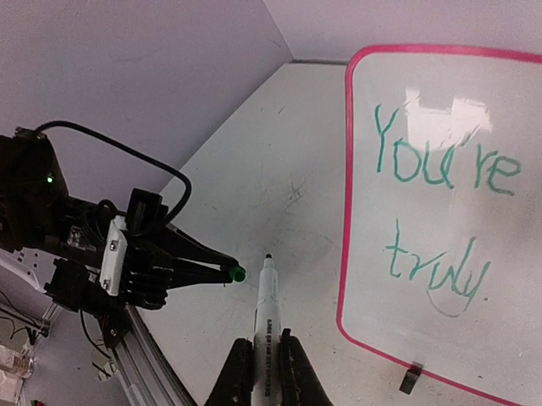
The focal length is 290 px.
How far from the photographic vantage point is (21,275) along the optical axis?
0.353m

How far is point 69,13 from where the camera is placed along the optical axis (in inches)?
16.65

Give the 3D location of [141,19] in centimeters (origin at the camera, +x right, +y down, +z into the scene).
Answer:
(-27.5, -41.0, 52.8)

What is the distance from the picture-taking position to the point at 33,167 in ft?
0.508

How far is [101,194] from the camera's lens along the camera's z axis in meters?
0.616

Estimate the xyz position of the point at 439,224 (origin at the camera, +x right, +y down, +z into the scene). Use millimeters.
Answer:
(123, 16, 180)

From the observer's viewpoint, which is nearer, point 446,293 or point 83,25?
point 446,293

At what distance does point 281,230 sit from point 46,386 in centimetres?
68.8

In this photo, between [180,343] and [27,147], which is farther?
[180,343]

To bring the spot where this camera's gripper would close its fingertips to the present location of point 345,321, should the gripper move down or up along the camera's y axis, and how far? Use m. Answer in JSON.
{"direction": "down", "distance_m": 0.074}

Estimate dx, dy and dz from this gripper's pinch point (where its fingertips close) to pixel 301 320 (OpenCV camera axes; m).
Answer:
(0.045, 0.099, 0.251)

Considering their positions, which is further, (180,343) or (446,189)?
(180,343)

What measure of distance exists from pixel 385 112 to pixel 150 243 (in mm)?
175

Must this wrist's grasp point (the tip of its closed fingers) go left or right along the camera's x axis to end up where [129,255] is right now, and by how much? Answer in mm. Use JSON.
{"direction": "left", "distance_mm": 78}

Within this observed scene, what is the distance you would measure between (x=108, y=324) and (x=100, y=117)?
435mm

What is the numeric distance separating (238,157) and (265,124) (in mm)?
100

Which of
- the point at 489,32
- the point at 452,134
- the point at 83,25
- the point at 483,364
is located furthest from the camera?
the point at 83,25

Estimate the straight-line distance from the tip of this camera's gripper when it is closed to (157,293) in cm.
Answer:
8.5

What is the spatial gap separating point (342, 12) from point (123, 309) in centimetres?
79.2

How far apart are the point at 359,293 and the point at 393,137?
0.148m

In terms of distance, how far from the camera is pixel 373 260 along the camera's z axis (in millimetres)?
232

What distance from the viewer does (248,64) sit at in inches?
29.85

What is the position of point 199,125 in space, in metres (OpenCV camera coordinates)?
(-0.169, -0.200, 0.734)

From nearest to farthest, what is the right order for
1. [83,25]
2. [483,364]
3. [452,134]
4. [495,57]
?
[495,57] → [452,134] → [483,364] → [83,25]

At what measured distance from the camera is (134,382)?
38.2 cm

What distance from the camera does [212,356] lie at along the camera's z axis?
1.213ft

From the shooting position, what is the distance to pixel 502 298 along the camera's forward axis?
0.510 ft
